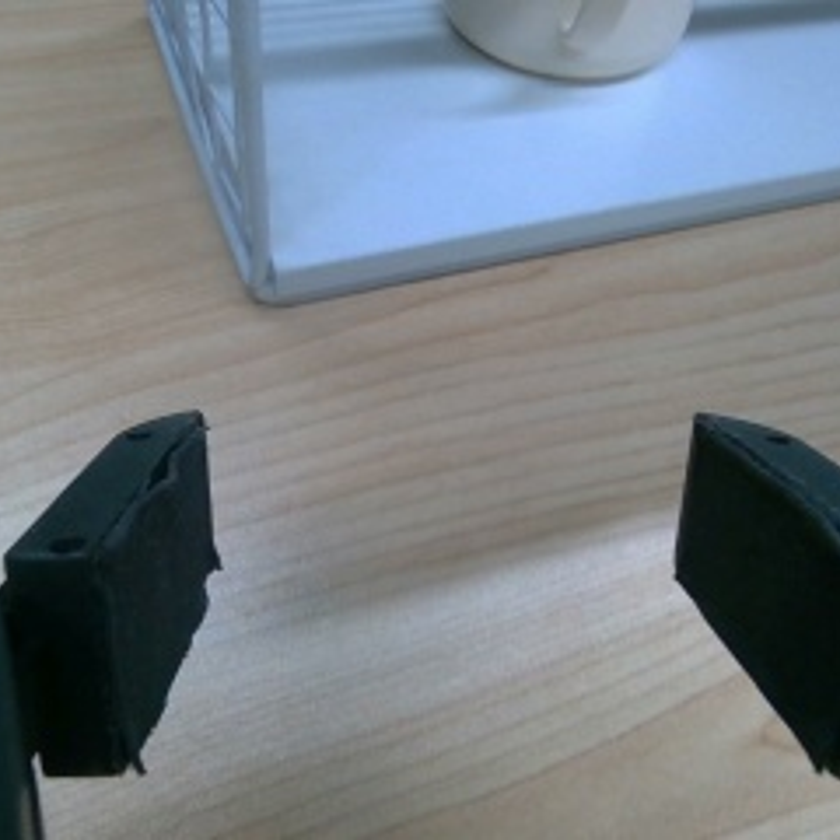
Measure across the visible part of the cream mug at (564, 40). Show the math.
True span ≈ 6.7 cm
Edge pixels: (470, 40), (677, 40)
Span in pixels = 677 − 470 = 207 px
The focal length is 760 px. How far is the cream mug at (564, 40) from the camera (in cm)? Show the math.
Depth = focal length × true span ÷ span in pixels = 760 × 6.7 ÷ 207 = 24.6 cm
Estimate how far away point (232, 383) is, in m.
0.185
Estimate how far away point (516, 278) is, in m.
0.215
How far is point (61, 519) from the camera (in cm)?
7.4
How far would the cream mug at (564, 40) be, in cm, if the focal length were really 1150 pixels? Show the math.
Depth = focal length × true span ÷ span in pixels = 1150 × 6.7 ÷ 207 = 37.2 cm
